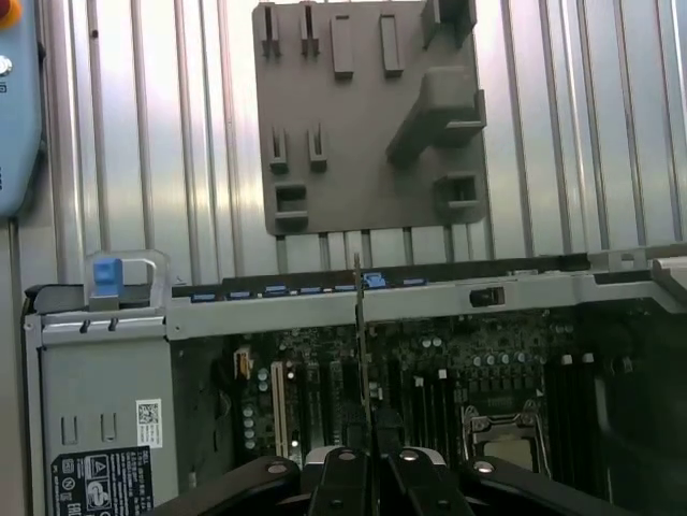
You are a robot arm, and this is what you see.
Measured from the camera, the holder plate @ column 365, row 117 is 0.398 m away.
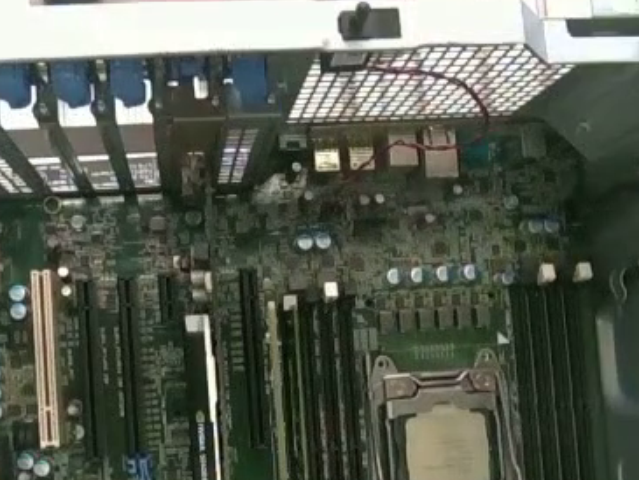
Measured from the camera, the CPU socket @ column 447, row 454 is 0.353 m away.
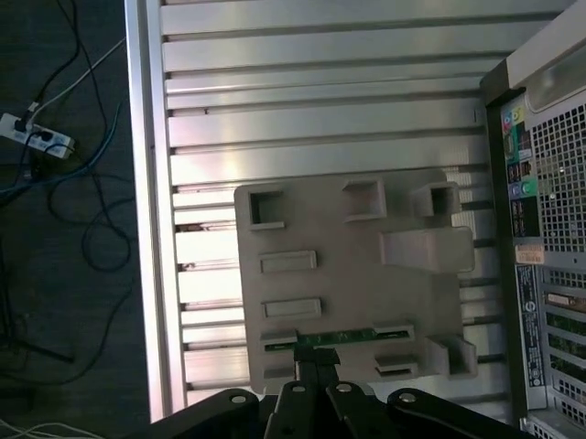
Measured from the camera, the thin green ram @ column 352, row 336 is 0.353 m away.
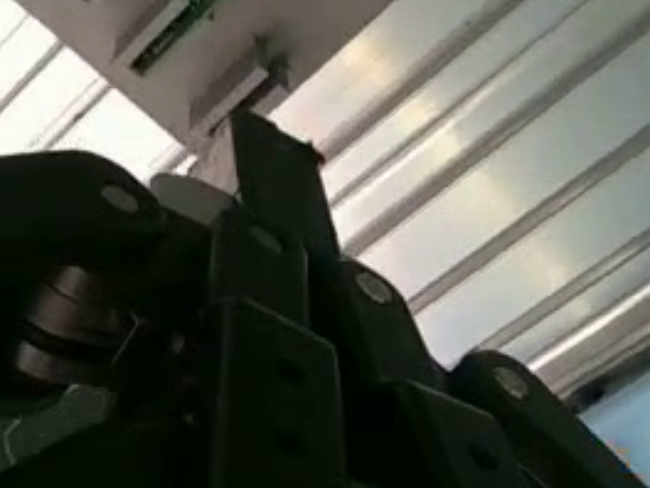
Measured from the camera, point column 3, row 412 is 0.102 m away.
